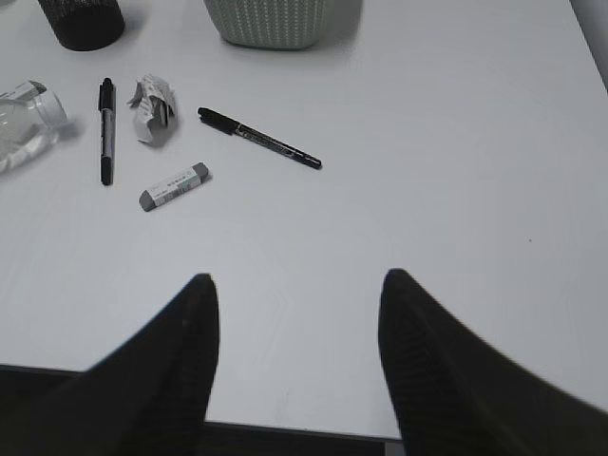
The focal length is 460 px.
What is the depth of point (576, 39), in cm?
52.9
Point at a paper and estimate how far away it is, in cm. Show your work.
Position in the image: (153, 99)
Endpoints: (136, 112), (174, 101)
Apparent size = sqrt((174 - 136)**2 + (112 - 101)**2) = 40 px
Physical size ~ 4.0 cm
Distance = focal length * physical size / apparent size = 460 * 4.0 / 40 = 46.0 cm
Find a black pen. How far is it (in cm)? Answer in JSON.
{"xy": [224, 123], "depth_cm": 45.4}
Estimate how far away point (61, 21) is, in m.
0.505
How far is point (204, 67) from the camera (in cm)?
51.1
